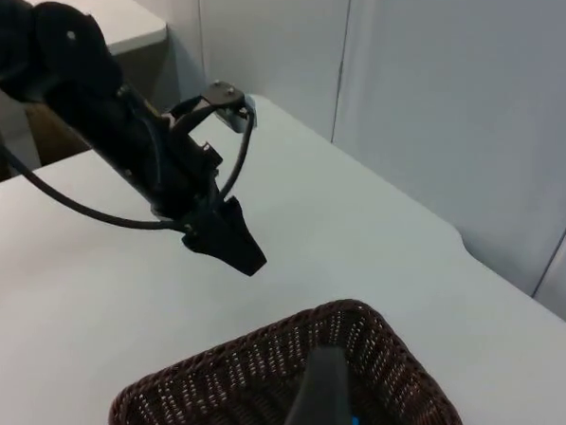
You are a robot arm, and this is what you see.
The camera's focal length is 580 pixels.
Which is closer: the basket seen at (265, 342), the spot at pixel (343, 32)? the basket seen at (265, 342)
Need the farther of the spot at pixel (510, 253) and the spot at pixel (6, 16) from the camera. the spot at pixel (510, 253)
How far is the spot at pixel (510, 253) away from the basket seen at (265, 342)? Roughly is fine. ~388 mm
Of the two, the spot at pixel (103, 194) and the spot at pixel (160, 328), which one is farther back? the spot at pixel (103, 194)
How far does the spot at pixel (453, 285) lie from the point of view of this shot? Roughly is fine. ~762 mm
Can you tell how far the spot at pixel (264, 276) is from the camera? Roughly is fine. ~753 mm
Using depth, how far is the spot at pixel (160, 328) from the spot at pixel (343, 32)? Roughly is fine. ~502 mm
